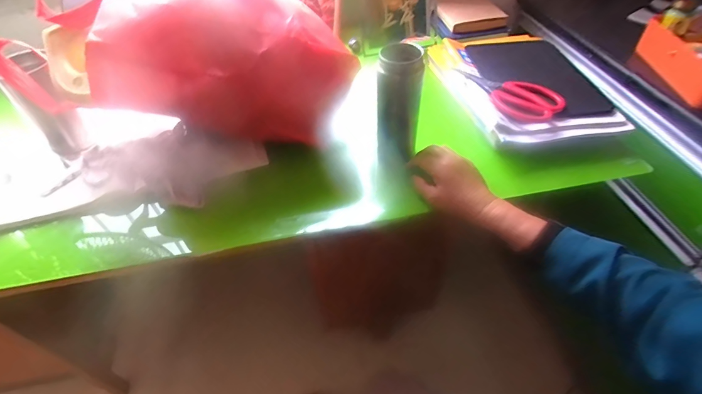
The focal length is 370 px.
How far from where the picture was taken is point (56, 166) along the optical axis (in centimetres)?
62.1

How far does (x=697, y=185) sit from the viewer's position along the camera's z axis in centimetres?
60.9

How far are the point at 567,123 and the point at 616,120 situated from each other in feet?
0.27

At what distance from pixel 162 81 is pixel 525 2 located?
3.196ft

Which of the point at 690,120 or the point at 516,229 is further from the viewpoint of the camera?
the point at 690,120

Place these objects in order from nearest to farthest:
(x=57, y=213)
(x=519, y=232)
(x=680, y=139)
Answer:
(x=519, y=232), (x=57, y=213), (x=680, y=139)

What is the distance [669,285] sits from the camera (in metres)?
0.38

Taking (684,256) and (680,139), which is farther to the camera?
(684,256)

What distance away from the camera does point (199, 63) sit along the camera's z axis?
0.46m

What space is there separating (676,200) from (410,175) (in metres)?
0.50

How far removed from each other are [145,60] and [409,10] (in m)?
0.59

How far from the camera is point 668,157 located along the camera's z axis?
0.63m

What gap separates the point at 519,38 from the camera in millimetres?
765

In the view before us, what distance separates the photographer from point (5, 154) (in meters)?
0.63

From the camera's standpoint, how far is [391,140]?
568mm

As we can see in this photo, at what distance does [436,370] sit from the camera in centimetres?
120.5

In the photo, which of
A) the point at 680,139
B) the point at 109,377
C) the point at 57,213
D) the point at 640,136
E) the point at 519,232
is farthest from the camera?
the point at 109,377

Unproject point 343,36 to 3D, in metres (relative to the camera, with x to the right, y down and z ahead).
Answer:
(-0.018, -0.403, 0.928)

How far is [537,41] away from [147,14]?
0.72 m

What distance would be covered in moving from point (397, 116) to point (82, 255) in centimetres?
78.4

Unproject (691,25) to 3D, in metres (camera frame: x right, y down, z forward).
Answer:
(0.649, -0.327, 0.705)

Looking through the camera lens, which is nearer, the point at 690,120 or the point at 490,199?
the point at 490,199

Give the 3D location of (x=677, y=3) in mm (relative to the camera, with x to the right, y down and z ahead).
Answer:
(596, -354, 675)
